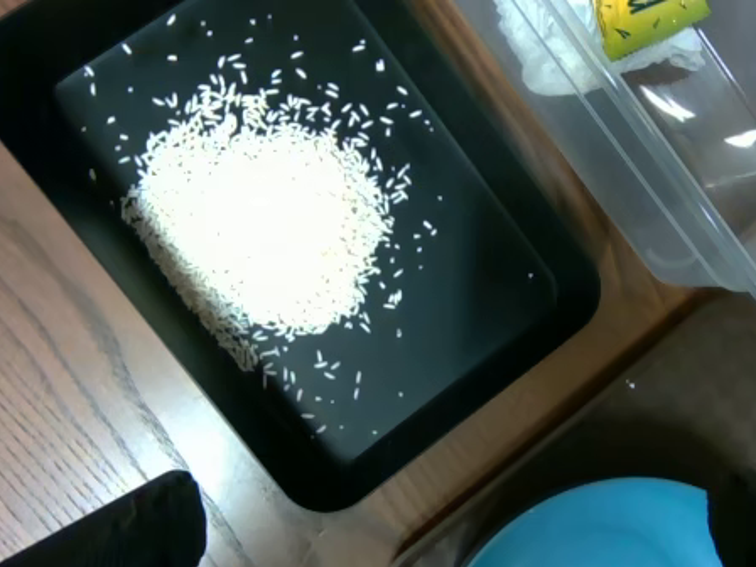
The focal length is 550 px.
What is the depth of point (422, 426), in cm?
29.4
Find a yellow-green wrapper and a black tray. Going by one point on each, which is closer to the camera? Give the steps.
Yellow-green wrapper: at (626, 32), depth ≈ 27.5 cm
Black tray: at (503, 292), depth ≈ 30.8 cm
Comparison: 27.5 < 30.8
Answer: yellow-green wrapper
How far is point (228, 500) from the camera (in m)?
0.290
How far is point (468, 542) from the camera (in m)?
0.305
